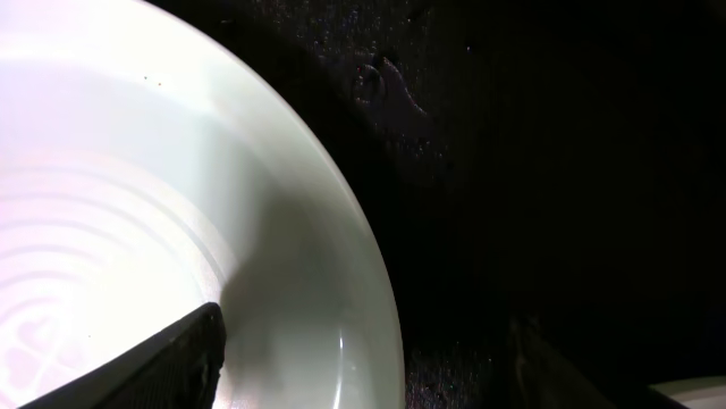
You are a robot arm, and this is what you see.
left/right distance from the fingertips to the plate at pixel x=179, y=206 Left by 0.048m.
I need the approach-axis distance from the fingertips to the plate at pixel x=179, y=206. Roughly 0.017m.
